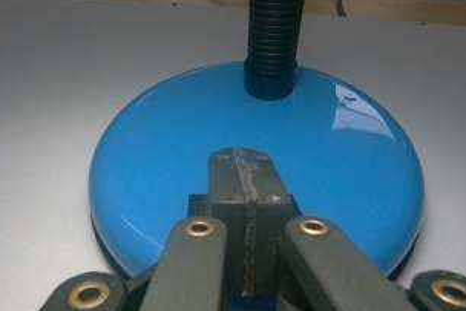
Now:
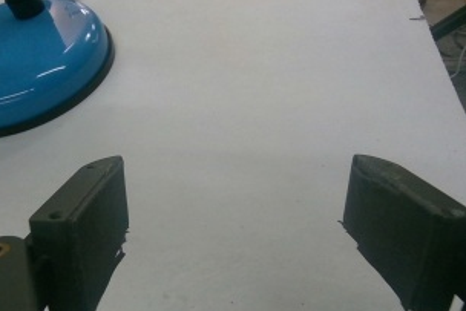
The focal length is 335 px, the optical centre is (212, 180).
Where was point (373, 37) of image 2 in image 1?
out of view
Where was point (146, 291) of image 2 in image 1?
out of view
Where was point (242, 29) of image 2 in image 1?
out of view
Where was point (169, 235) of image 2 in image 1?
out of view
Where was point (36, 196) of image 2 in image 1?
out of view
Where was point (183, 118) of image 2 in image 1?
out of view
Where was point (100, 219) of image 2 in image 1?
on the gripper
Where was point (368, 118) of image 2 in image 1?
out of view
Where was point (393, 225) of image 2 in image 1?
on the gripper
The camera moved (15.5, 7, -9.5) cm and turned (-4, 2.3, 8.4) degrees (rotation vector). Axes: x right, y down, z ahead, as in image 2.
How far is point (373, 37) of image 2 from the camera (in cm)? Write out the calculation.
Match in image 1: out of view, so can't triangulate
Depth by eye ≈ 23.5 cm
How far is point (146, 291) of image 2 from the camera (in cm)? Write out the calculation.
Match in image 1: out of view, so can't triangulate
Depth by eye ≈ 14.2 cm
